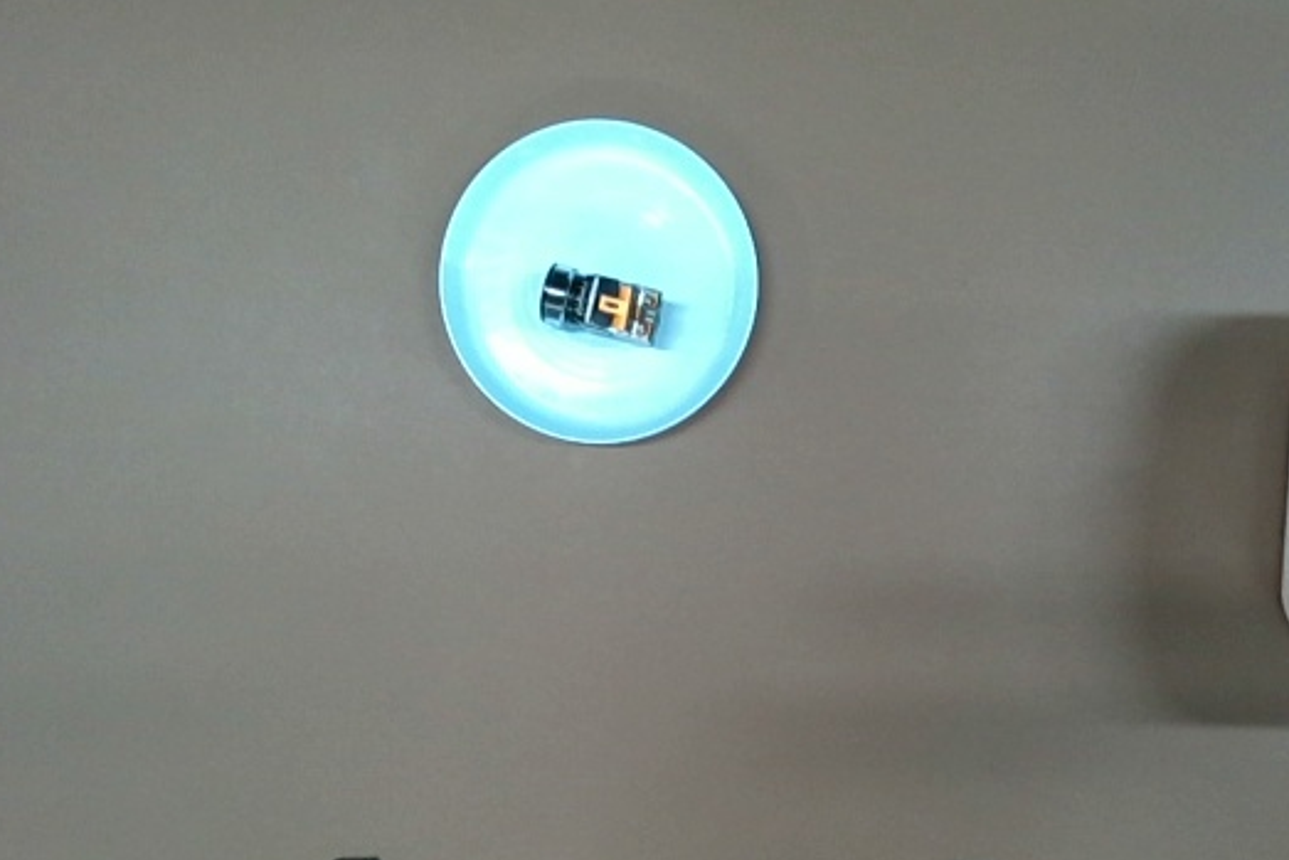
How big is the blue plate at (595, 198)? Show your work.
Physical size ≈ 18.5 cm
Opposite edges: (598, 121), (598, 442)
Size in the image = 442 - 121 = 321 px
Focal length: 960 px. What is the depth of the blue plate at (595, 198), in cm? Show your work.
Depth = focal length * physical size / size in the image = 960 * 18.5 / 321 = 55.3 cm
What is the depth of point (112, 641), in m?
0.585
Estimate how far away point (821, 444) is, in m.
0.585
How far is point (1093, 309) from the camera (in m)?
0.581
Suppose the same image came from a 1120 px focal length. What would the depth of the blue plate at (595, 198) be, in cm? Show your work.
Depth = focal length * physical size / size in the image = 1120 * 18.5 / 321 = 64.5 cm
